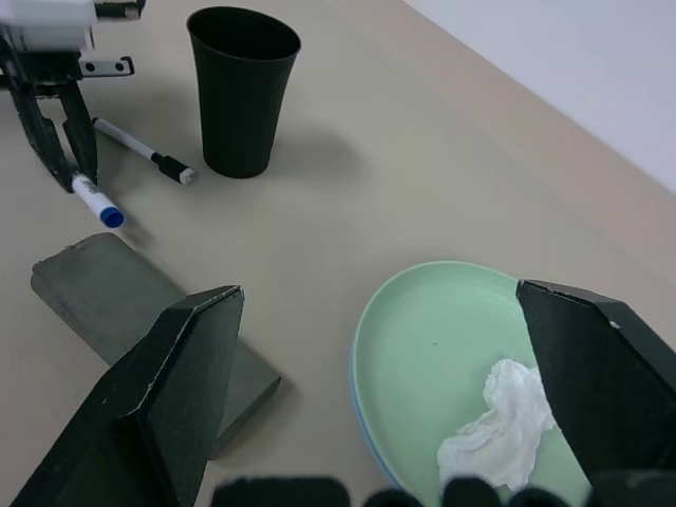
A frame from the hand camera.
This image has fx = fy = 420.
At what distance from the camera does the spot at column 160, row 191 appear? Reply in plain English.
Looking through the camera, the spot at column 160, row 191 is about 33.2 cm away.
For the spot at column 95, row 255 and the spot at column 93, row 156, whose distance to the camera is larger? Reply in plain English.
Of the spot at column 95, row 255 and the spot at column 93, row 156, the camera is farther from the spot at column 93, row 156.
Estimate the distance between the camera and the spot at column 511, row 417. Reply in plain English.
In this image, the depth of the spot at column 511, row 417 is roughly 26.7 cm.
